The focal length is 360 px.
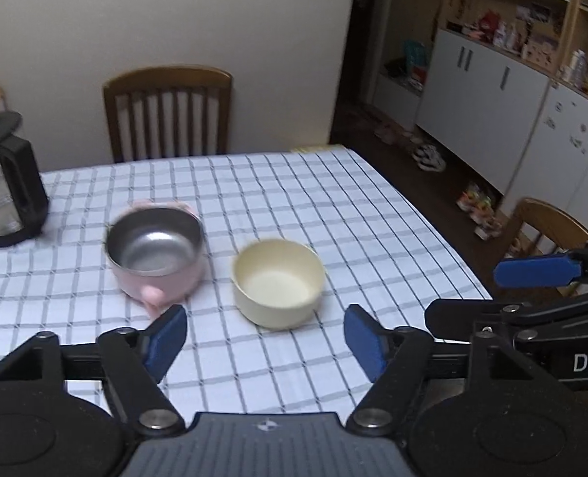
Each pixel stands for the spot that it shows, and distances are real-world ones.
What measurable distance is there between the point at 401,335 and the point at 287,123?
1.419 metres

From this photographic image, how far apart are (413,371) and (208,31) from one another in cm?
127.7

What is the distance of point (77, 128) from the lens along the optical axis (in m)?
1.107

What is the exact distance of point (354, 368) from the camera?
1.313ft

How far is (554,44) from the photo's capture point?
4.938 ft

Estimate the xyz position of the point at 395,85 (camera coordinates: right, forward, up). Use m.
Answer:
(0.869, 2.794, 1.275)

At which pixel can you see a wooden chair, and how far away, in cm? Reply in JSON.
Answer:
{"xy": [168, 114], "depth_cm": 121.8}

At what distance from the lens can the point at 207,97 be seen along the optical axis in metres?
1.214

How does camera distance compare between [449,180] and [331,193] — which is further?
[449,180]

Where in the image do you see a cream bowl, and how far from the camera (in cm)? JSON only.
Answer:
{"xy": [278, 282], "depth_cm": 48.5}

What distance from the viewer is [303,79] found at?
52.21 inches

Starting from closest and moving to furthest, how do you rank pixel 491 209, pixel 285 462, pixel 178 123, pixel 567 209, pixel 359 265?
pixel 285 462 < pixel 359 265 < pixel 178 123 < pixel 567 209 < pixel 491 209

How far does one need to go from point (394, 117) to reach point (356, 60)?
25.70 inches

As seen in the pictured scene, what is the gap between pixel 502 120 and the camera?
6.151 feet

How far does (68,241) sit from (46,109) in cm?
88.1

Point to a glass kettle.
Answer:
(0,187)

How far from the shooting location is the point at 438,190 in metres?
2.267

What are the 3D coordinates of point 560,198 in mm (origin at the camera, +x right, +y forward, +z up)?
(1472, 1594, 200)

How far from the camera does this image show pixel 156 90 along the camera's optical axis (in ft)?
3.688

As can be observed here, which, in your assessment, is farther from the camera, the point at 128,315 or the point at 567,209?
the point at 567,209

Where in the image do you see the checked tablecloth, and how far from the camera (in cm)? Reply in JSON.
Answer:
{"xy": [319, 202], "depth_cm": 64.2}
